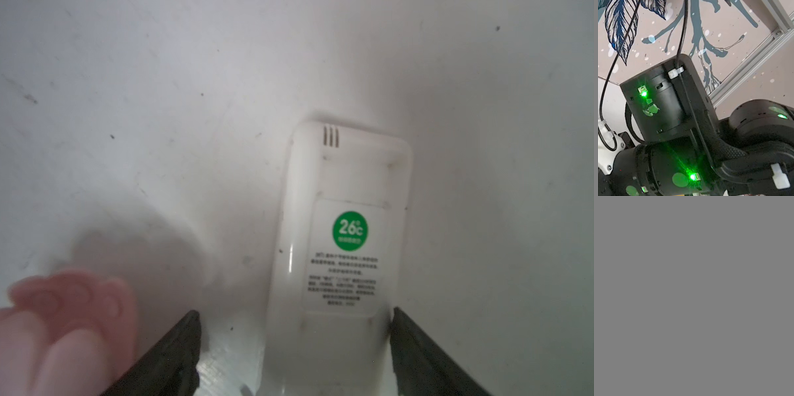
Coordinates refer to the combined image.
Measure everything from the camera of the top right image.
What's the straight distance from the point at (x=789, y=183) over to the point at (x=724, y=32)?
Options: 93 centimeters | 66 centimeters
66 centimeters
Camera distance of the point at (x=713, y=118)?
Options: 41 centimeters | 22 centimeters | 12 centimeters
22 centimeters
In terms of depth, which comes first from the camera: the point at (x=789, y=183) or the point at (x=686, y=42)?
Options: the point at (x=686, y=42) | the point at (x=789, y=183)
the point at (x=789, y=183)
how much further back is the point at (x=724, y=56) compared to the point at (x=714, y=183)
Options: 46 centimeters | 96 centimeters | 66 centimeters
66 centimeters
